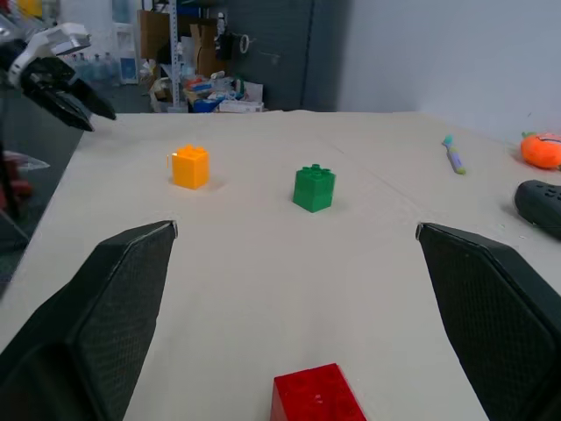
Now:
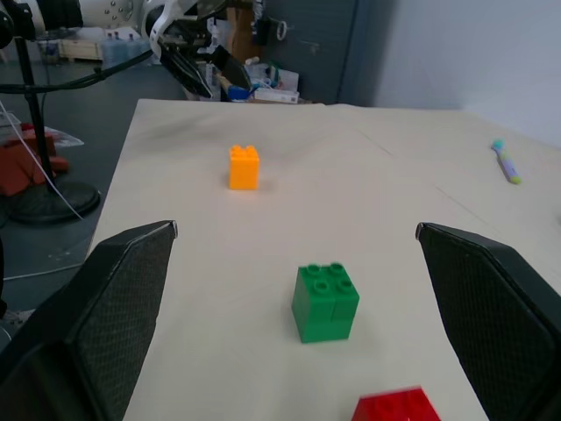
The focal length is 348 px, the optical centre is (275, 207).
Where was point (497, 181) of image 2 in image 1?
[445, 173]
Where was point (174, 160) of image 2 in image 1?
[127, 169]
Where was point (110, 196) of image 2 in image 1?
[58, 207]
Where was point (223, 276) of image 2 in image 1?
[169, 275]
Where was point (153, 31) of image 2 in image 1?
moved
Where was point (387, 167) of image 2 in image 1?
[341, 165]
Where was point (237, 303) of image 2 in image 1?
[180, 299]
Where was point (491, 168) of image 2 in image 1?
[440, 162]
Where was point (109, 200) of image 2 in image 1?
[56, 211]
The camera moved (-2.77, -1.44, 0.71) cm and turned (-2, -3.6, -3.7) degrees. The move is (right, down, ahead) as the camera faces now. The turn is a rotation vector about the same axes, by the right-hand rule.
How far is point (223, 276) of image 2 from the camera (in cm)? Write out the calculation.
Same point in image 1: (169, 275)
Lens distortion: small
With the camera's turn undone = (169, 275) rotated by (2, 3.6, 3.7) degrees = (189, 255)
Disparity in x = 189 - 223 = -34 px
Pixels from centre = 189 - 275 = -86 px
Depth = (focal length * move right - pixels from centre * move ahead) / disparity = (348 * (-2.77) - (-86) * 0.71) / (-34) = (-963.96 - (-61.06)) / (-34) = -902.9 / (-34) = 26.6 cm
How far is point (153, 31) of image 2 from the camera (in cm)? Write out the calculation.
Same point in image 1: it moved, so can't triangulate
Estimated depth ~ 38.0 cm
